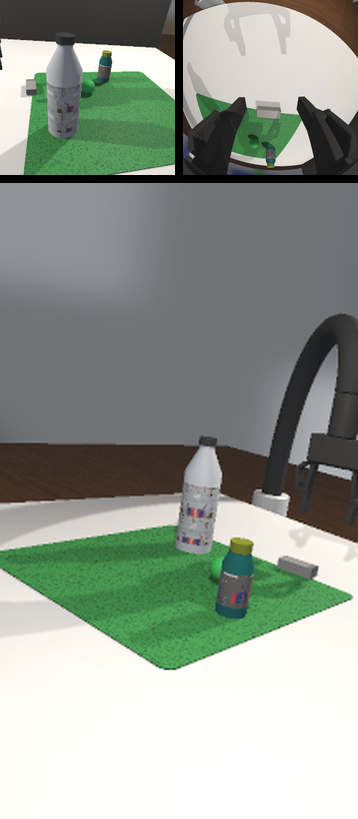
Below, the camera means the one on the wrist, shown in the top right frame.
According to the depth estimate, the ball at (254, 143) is 22.4cm from the camera.
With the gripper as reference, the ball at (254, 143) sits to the left.
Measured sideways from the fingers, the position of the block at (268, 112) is 0.7cm to the left.
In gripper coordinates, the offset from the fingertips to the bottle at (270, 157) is 0.1cm to the left, 29.0cm down and 3.5cm forward.
